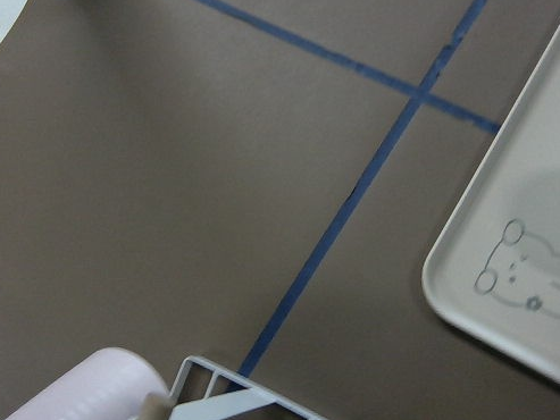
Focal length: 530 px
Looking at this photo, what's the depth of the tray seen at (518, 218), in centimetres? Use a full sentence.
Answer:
The distance from the camera to the tray seen at (518, 218) is 37.1 cm.
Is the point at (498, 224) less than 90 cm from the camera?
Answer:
Yes
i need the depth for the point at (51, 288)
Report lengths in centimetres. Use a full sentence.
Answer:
The point at (51, 288) lies at roughly 46.1 cm from the camera.
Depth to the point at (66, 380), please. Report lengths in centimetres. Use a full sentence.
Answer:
From where the picture was taken, the point at (66, 380) is about 30.4 cm away.
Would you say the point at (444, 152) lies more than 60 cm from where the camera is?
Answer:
No
